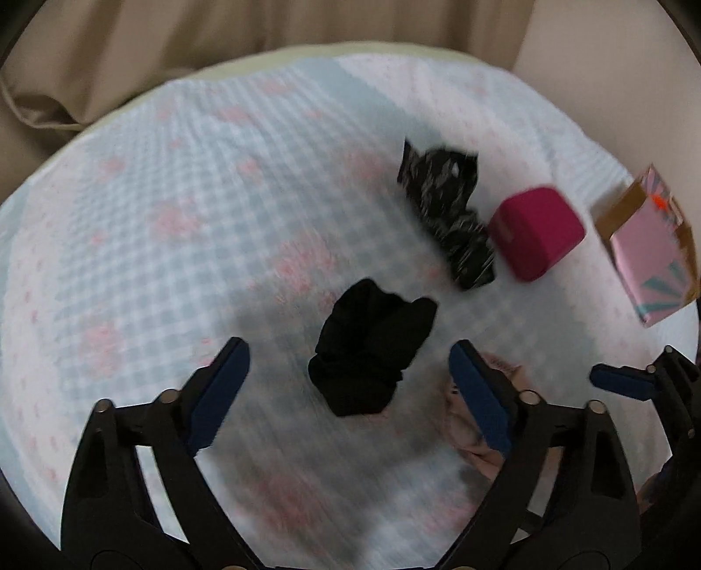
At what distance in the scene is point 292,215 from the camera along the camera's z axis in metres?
0.208

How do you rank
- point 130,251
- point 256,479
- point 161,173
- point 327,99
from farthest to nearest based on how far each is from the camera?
point 327,99 → point 161,173 → point 130,251 → point 256,479

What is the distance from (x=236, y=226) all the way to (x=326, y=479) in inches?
7.50

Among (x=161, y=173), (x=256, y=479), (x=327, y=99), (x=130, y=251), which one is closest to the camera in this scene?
(x=256, y=479)

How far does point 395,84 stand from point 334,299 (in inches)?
16.57

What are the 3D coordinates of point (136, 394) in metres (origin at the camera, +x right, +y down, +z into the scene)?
(-0.143, 0.076, 0.127)

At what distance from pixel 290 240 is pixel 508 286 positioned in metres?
0.190

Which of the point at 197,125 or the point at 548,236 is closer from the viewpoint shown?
the point at 548,236

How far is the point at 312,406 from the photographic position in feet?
0.481

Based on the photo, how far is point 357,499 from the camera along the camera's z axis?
12.2cm

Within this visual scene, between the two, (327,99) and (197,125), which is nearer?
(197,125)

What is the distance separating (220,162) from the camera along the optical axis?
0.742ft

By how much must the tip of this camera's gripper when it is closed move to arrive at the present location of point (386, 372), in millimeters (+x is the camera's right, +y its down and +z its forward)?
(21, 16, 13)

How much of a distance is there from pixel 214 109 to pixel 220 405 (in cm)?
35.9

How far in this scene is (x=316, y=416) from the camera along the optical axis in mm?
144

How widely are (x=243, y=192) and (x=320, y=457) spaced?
0.692 ft

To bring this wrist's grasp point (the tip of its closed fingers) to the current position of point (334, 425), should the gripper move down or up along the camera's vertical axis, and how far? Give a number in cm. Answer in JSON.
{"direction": "down", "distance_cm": 5.0}

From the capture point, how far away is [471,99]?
0.420 m

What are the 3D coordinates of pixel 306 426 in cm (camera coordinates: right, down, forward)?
(-2.5, 8.5, 14.0)

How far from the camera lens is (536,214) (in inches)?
7.40

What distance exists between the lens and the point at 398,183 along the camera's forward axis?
241mm

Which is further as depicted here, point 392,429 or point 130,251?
point 130,251

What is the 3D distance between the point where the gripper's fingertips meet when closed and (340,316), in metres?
0.027

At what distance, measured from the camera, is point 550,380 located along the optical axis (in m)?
0.173

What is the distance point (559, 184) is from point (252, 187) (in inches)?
17.69

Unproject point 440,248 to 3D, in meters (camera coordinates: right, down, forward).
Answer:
(0.076, -0.027, 0.215)

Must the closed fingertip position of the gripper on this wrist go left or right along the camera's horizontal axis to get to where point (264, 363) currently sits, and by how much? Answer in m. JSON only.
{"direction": "left", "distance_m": 0.052}
